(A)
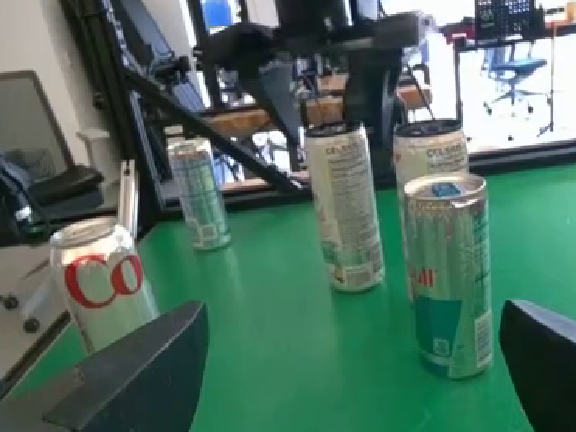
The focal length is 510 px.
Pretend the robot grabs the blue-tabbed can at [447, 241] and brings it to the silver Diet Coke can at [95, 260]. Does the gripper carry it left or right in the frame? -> Left
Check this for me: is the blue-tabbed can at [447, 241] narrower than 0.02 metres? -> No
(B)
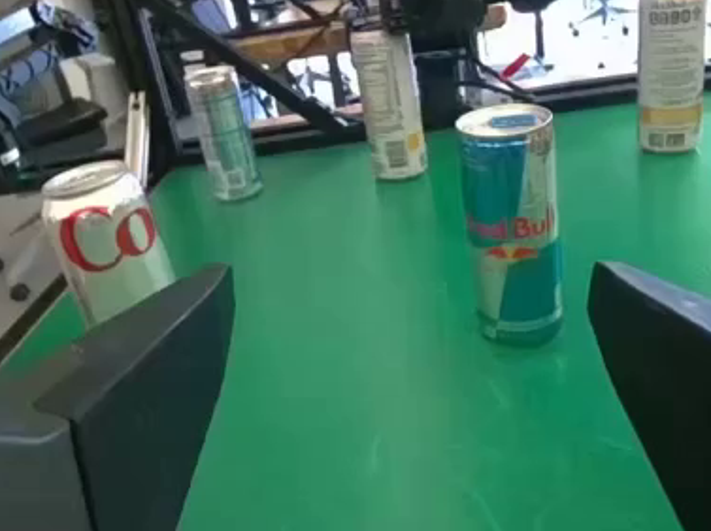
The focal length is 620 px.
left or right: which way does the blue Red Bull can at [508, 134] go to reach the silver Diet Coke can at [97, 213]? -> Left
